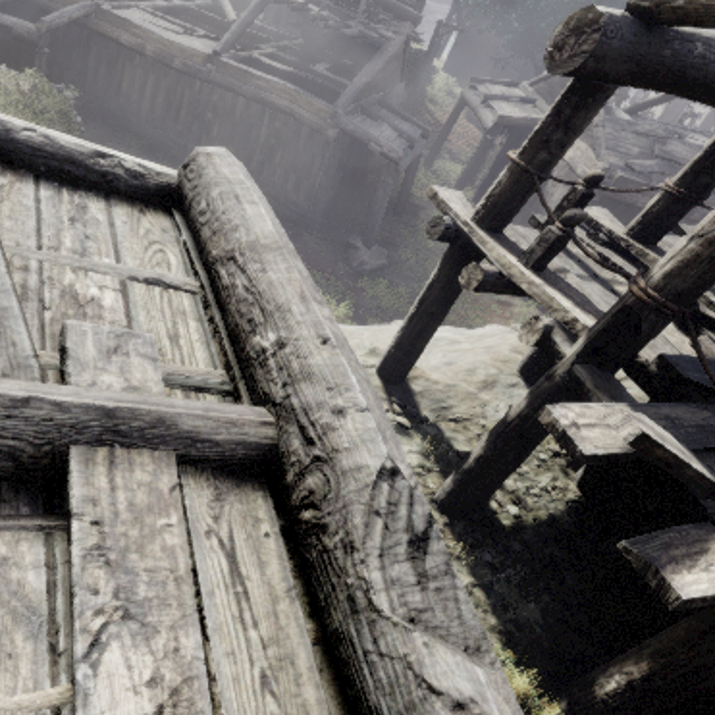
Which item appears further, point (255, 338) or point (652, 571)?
point (652, 571)

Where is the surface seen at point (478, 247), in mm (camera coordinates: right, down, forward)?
(1264, -1182, 7033)

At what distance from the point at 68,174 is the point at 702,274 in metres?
4.56

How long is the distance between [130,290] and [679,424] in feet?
14.6

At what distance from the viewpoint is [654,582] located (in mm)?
4179

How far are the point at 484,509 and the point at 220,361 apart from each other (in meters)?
5.23

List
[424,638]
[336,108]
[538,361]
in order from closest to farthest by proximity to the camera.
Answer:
1. [424,638]
2. [538,361]
3. [336,108]

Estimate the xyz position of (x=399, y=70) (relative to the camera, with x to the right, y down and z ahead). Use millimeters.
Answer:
(1451, -11117, 24897)

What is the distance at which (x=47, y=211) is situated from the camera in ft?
10.7

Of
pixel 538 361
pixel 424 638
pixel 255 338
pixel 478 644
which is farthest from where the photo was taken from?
pixel 538 361

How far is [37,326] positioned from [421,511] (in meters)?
1.83

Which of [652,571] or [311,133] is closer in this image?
[652,571]

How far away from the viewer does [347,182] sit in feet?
74.9

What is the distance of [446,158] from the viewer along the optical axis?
33155 millimetres

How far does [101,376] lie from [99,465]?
42cm

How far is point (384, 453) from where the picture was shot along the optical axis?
2.40m

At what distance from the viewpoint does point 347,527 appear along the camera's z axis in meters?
2.20

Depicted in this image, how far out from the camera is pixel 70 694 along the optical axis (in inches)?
64.1

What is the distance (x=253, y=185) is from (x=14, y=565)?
2631 mm

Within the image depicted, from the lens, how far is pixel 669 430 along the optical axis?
5255 mm

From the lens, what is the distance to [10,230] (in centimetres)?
298

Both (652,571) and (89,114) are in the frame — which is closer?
(652,571)

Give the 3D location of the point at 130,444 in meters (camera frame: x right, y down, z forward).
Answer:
(-0.85, 0.32, 2.18)
